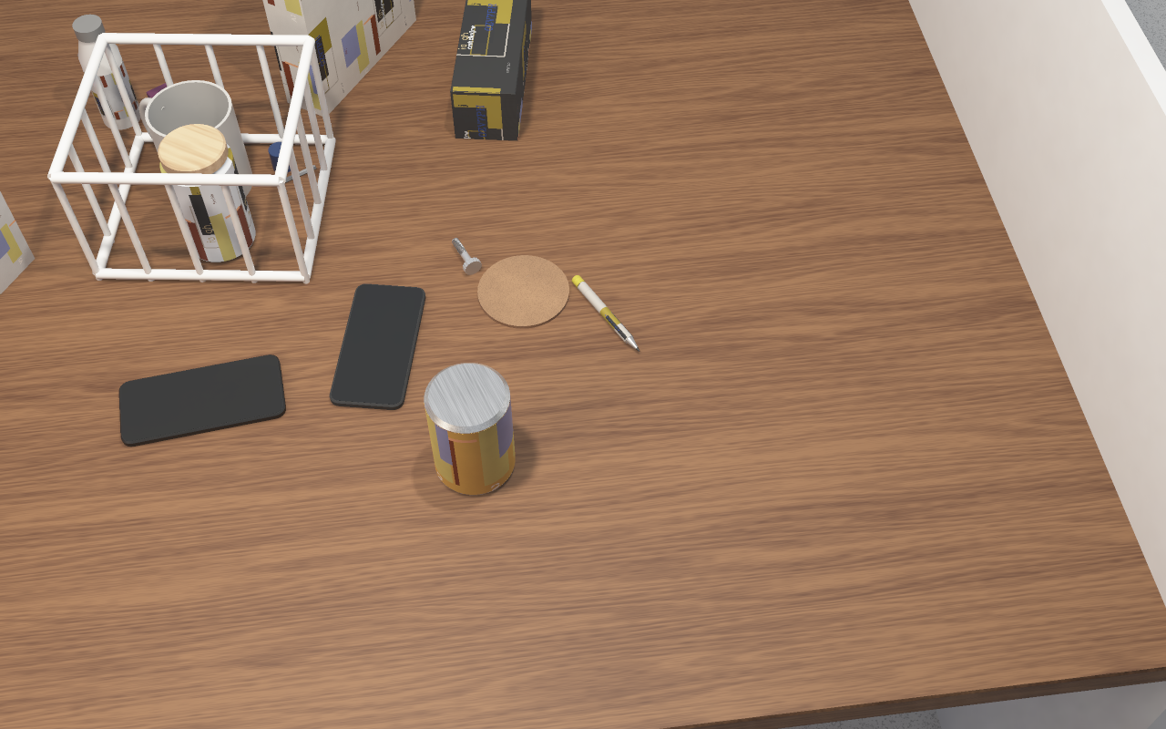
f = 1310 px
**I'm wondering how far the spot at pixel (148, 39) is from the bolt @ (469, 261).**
Somewhere around 0.40 m.

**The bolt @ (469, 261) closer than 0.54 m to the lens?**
no

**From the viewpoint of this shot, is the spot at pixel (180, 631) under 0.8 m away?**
no

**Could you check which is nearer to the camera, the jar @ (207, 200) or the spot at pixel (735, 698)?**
Going with the spot at pixel (735, 698).

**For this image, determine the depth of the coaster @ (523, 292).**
Roughly 1.32 m from the viewpoint.

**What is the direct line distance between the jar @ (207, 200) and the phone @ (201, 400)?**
About 0.20 m apart.

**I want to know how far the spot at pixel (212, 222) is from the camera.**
About 1.30 m.

